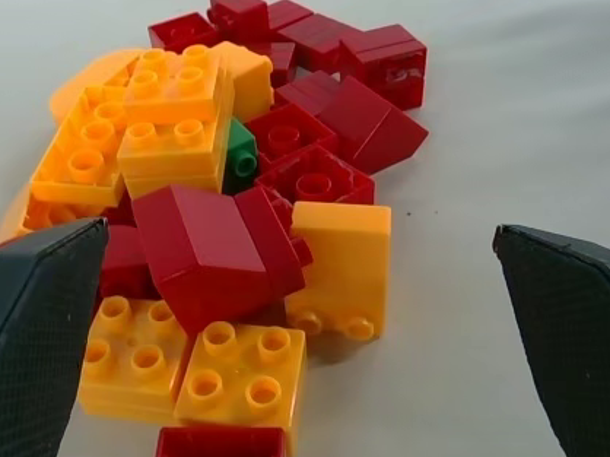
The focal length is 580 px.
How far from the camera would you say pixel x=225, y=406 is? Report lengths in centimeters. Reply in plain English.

Looking through the camera, pixel x=225, y=406 is about 14.0 cm away.

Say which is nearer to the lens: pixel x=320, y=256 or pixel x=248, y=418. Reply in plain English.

Of pixel x=320, y=256 and pixel x=248, y=418, the camera is closer to pixel x=248, y=418.

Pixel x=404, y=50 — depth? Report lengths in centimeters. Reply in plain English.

Pixel x=404, y=50 is at a depth of 23.7 cm.

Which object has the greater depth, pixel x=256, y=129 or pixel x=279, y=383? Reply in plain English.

From the camera's viewpoint, the farther of pixel x=256, y=129 and pixel x=279, y=383 is pixel x=256, y=129.

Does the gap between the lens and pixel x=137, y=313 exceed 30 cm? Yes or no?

No.

